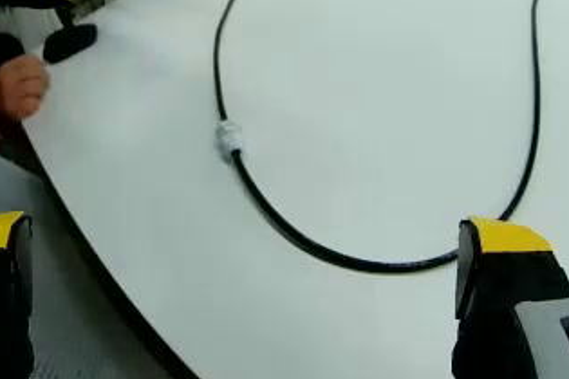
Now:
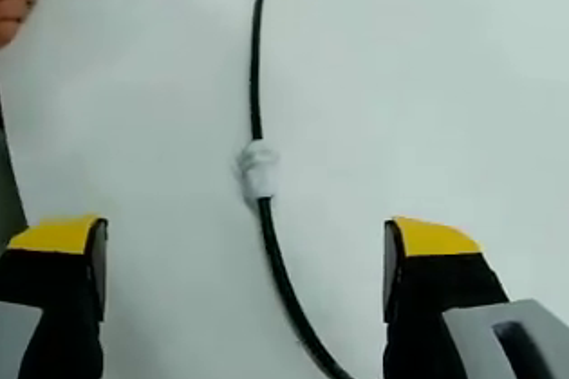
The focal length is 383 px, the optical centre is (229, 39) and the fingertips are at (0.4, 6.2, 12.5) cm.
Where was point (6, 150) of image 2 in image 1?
[53, 190]
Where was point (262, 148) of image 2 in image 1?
[229, 123]
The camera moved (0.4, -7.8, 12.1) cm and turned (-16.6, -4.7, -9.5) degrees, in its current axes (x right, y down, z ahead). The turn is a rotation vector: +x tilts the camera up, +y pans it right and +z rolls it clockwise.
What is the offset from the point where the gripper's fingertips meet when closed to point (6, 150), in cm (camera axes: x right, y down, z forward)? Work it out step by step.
In image 1: (53, 190)
Lens distortion: large, but it mostly cancels out here
Without the rotation = (53, 190) rotated by (16.6, 4.7, 9.5) degrees = (87, 44)
Parallax in y = 44 - 150 = -106 px
Pixels from centre = 44 - 39 = 5 px
Depth = (focal length × move down - pixels from centre × move ahead) / parallax = (383 × (-7.8) - 5 × 12.1) / (-106) = (-2987.4 - 60.5) / (-106) = -3047.9 / (-106) = 28.8 cm
Right of the camera ≈ -19.9 cm
Down from the camera ≈ 9.9 cm
From the fingertips = (right, down, depth) - fingertips = (-19.9, 9.9, 28.8) - (0.4, 6.2, 12.5) = (-20.3, 3.7, 16.3) cm
Between the fingers? no
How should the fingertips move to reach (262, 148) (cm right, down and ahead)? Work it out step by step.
In image 1: (229, 123)
Lens distortion: small
Without the rotation = (229, 123) rotated by (16.6, 4.7, 9.5) degrees = (256, 13)
Parallax in y = 13 - 148 = -135 px
Pixels from centre = 13 - 39 = -26 px
Depth = (focal length × move down - pixels from centre × move ahead) / parallax = (383 × (-7.8) - (-26) × 12.1) / (-135) = (-2987.4 - (-314.6)) / (-135) = -2672.8 / (-135) = 19.8 cm
Right of the camera ≈ 1.8 cm
Down from the camera ≈ 5.9 cm
From the fingertips = (right, down, depth) - fingertips = (1.8, 5.9, 19.8) - (0.4, 6.2, 12.5) = (1.4, -0.3, 7.3) cm
Between the fingers? no
